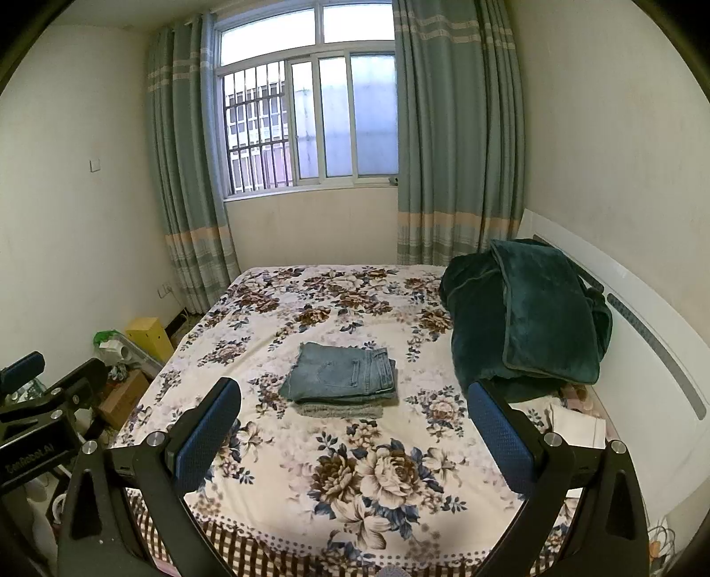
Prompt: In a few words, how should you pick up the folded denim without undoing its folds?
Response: Support it from underneath, keep level

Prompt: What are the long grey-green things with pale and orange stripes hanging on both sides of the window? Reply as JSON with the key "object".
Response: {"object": "curtains"}

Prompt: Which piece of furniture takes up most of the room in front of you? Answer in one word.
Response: Bed

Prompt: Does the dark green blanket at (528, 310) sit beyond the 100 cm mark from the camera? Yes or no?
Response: no

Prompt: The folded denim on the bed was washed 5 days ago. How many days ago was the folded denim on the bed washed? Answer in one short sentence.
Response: It was washed 5 days ago.

